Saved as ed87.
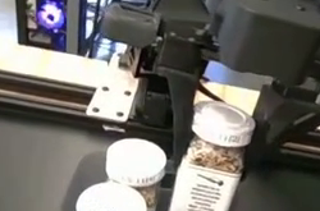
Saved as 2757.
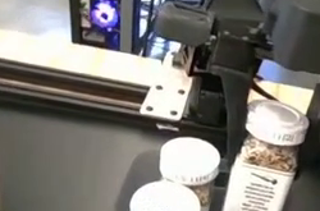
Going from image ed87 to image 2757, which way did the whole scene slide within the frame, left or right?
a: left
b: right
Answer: b
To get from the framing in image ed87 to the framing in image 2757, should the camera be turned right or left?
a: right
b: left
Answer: b
